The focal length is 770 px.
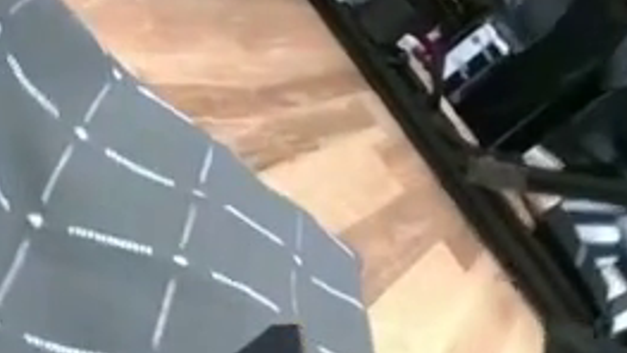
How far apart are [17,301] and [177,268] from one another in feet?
0.143

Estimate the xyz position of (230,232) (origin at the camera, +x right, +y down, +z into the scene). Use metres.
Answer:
(-0.025, 0.017, 0.232)

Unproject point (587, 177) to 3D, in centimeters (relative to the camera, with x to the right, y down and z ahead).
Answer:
(22.0, 0.1, 61.3)

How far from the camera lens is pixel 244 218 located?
0.242 metres

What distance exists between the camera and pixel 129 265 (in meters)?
0.200

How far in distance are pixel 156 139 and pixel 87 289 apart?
6.9 cm

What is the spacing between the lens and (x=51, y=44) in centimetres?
22.3

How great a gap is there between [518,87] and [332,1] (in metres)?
0.391

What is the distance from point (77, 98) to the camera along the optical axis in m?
0.231

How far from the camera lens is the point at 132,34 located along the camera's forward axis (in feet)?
1.427

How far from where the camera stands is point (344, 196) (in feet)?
1.702

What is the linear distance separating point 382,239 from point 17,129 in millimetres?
345

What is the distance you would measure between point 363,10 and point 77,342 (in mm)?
550

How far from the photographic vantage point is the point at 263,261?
0.231 meters

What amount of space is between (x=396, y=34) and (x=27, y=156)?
0.514 m

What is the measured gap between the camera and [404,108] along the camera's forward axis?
2.237 ft

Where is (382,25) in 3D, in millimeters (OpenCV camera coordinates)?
(61, -131, 683)

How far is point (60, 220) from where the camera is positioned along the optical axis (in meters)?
0.201
